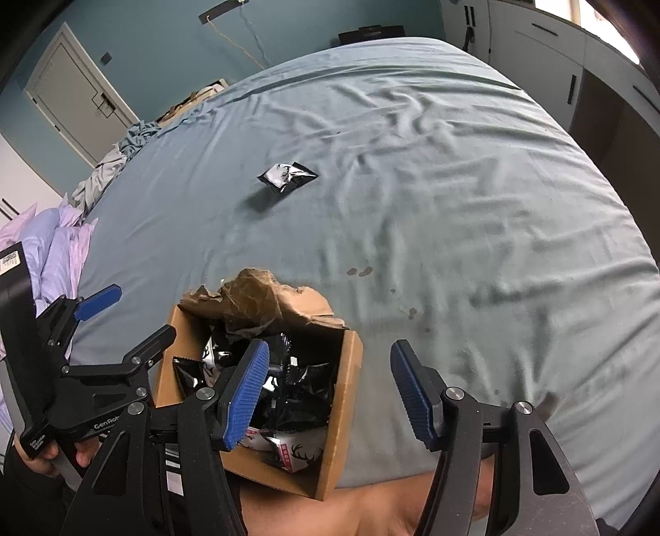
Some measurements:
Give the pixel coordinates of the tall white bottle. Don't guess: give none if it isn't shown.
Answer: none
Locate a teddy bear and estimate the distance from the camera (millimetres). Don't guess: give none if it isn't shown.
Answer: none
Tell me the distance between the camera and the surface at (x=217, y=321). In millimetres, please. Tell me briefly.
Answer: About 226 mm.
Let me know the depth of the surface at (x=197, y=112). In millimetres, please. Tell me briefly.
Answer: I'd estimate 690 mm.
